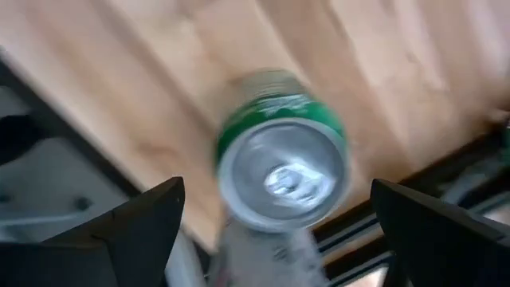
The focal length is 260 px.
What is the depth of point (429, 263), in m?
0.076
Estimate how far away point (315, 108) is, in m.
0.107
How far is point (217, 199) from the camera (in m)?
0.254
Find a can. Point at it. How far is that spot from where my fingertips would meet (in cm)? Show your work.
Where the fingertips would meet: at (285, 187), depth ≈ 10.9 cm
Can: at (282, 160), depth ≈ 10.4 cm
Ahead = object depth − fingertip depth = 10.4 − 10.9 = -0.5 cm
Right of the fingertips ≈ -0.2 cm
Down from the fingertips ≈ -1.2 cm
Straight-line distance = √(ahead² + right² + down²) = √((-0.5)² + (-0.2)² + (-1.2)²) = 1.3 cm
